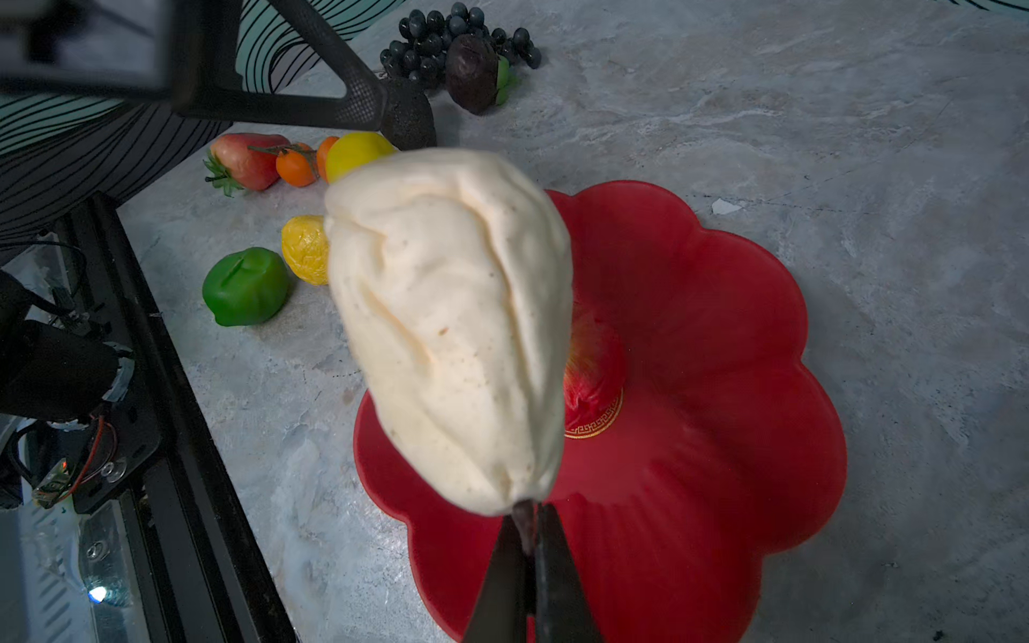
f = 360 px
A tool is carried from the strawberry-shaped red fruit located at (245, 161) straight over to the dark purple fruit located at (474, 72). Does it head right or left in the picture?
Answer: Right
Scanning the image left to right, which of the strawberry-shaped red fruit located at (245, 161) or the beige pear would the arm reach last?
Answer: The beige pear
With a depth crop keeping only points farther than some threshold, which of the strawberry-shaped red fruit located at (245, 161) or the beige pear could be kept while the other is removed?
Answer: The strawberry-shaped red fruit
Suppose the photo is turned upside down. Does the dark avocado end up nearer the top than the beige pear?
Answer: No
